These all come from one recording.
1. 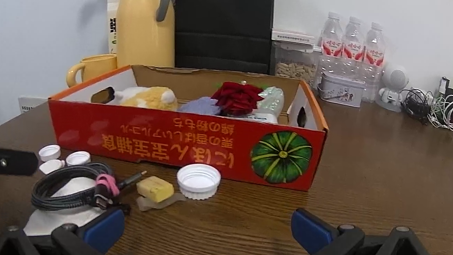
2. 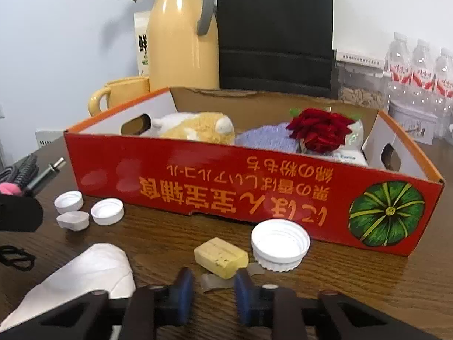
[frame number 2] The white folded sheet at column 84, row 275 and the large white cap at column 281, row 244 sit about 132 millimetres from each other.
